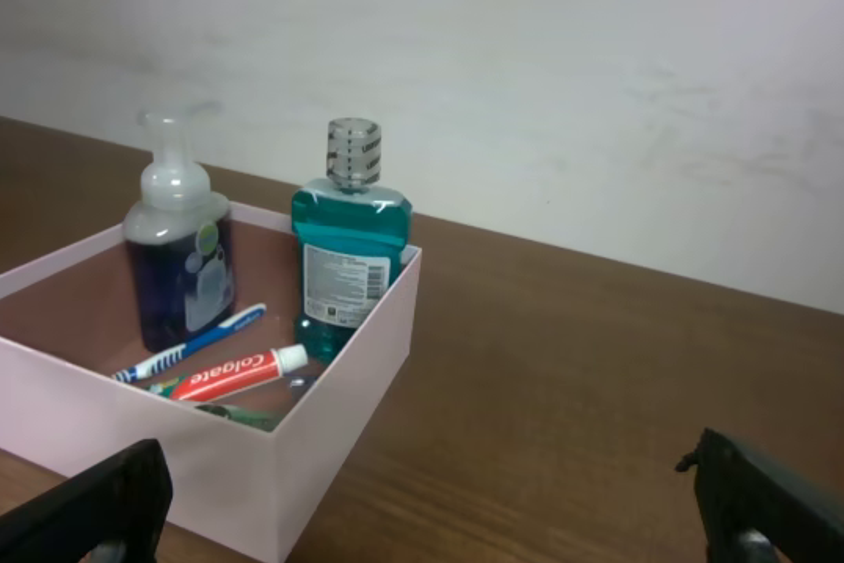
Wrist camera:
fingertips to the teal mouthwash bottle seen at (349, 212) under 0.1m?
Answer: No
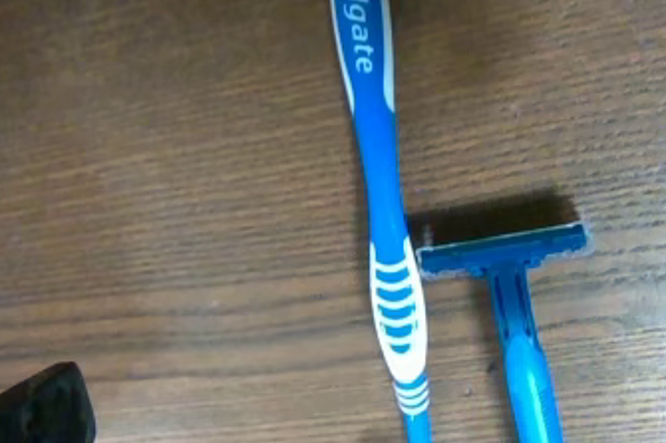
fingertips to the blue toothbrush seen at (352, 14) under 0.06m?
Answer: No
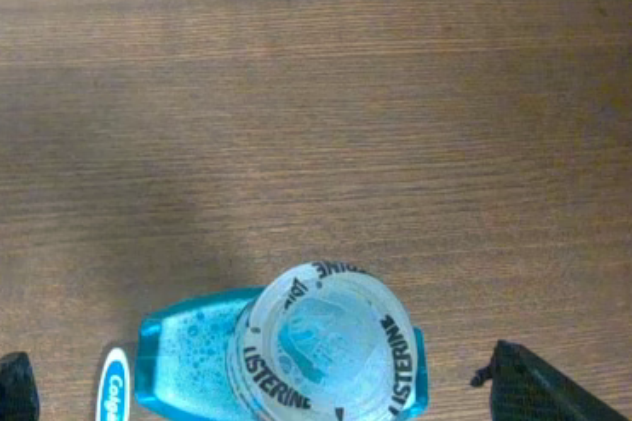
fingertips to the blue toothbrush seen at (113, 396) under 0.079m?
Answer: No
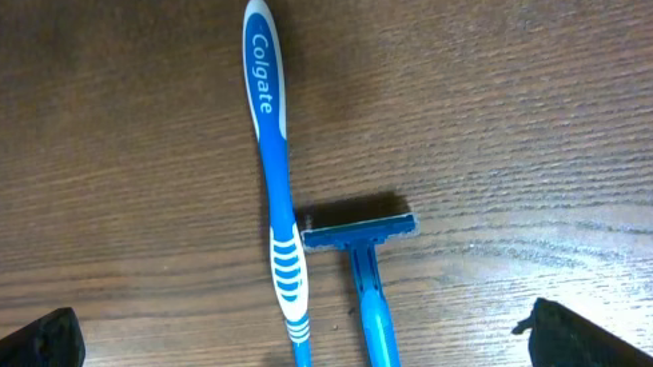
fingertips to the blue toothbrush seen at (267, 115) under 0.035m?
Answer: No
